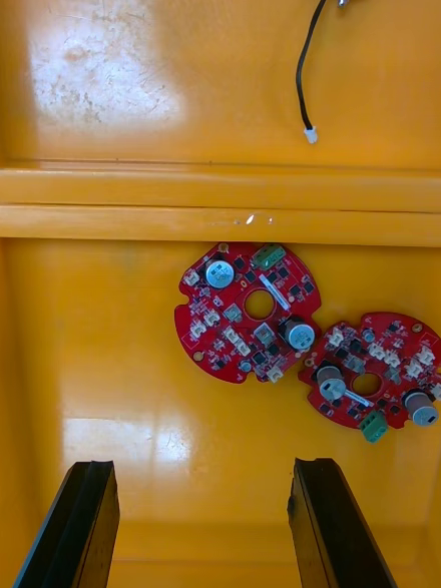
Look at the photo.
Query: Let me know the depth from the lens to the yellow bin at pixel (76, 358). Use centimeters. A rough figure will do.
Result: The depth is 26 centimeters.
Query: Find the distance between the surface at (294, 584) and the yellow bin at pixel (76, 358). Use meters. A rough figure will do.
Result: It comes to 0.24 meters.
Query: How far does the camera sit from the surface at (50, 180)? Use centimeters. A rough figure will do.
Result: Around 17 centimeters.
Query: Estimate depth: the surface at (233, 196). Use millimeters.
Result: The depth is 174 millimeters.
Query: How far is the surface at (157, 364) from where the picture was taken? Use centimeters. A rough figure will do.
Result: 27 centimeters from the camera.
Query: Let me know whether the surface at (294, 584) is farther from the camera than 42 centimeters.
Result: No
